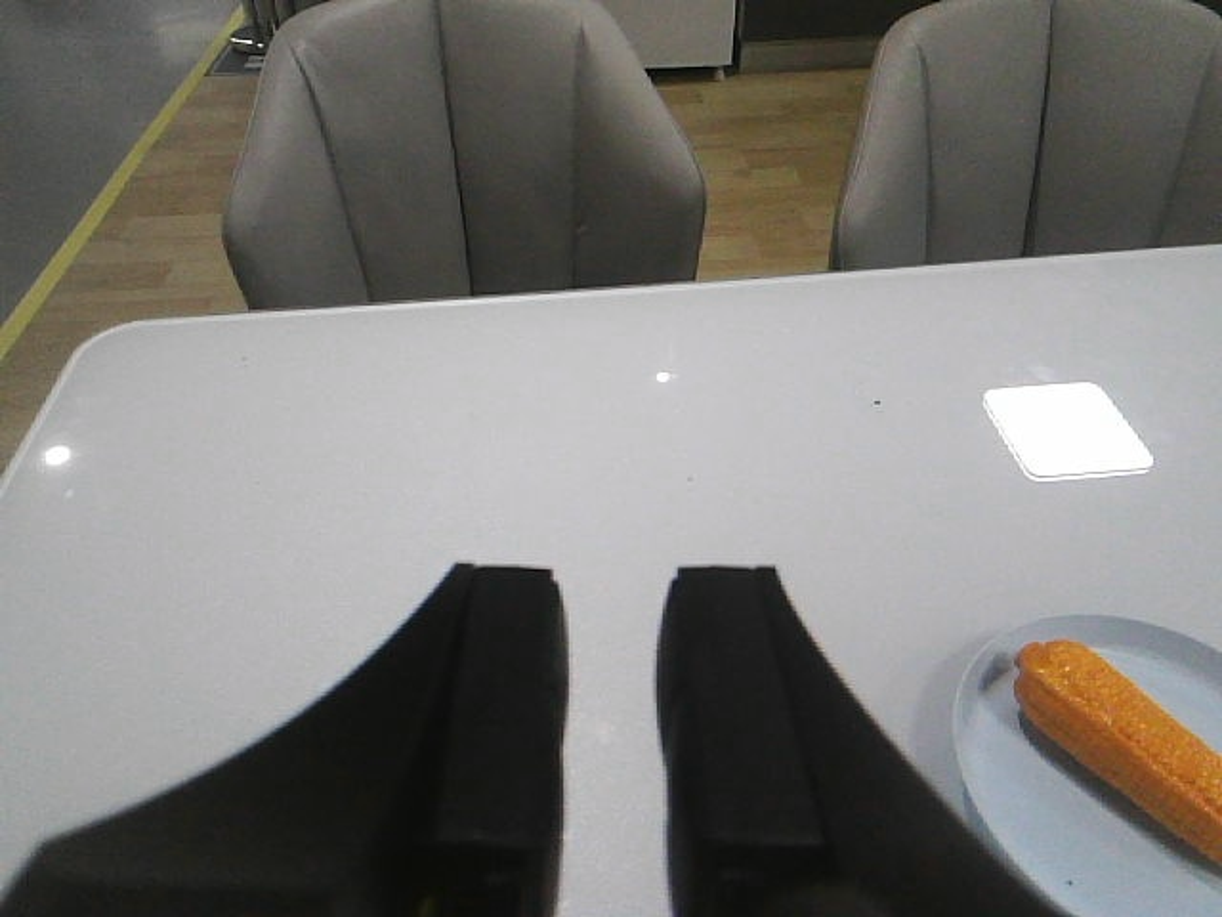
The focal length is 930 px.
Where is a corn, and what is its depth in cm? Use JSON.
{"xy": [1079, 702], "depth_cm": 45.9}
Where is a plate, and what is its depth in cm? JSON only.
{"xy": [1072, 835], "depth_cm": 44.8}
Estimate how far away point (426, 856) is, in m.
0.073
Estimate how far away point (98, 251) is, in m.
2.586
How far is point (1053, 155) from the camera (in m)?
0.999
